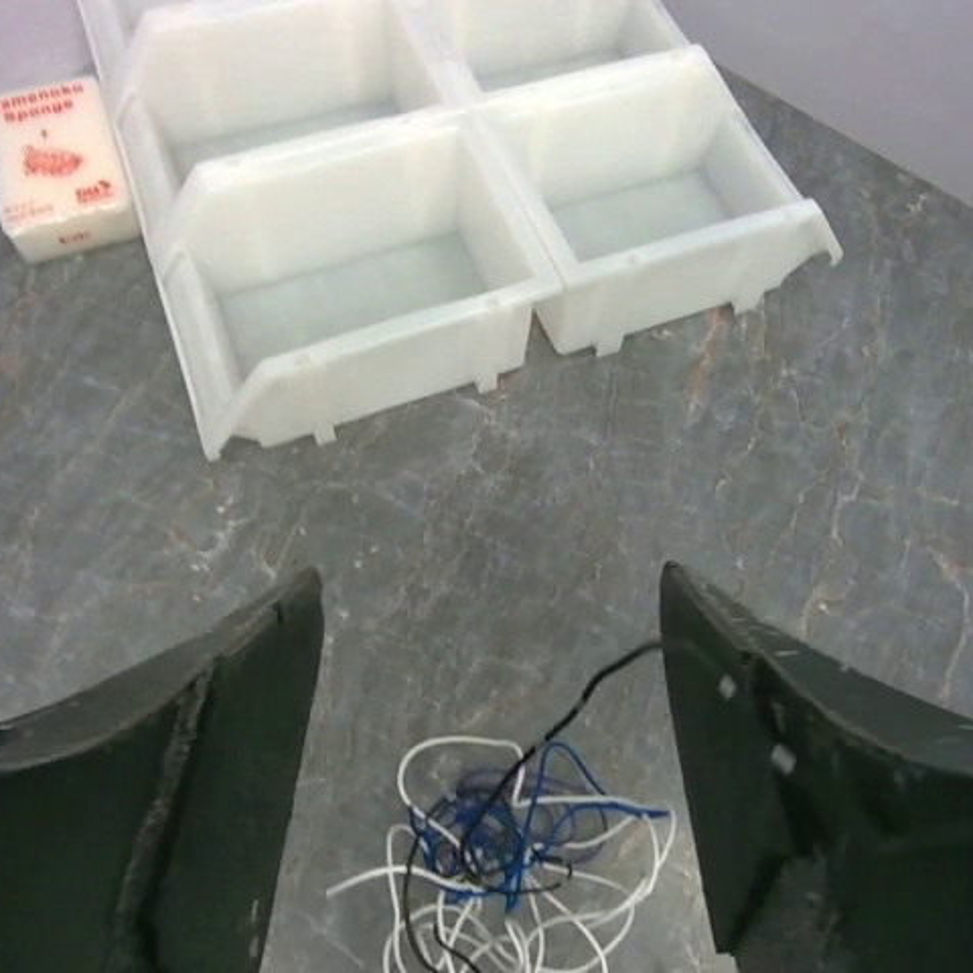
If only the left half of the picture were kept, would the small white box at [63, 191] be cropped out?
a. no b. yes
a

Want the small white box at [63, 191] closer to the image centre? Push it from which side, right or left?
a. right b. left
b

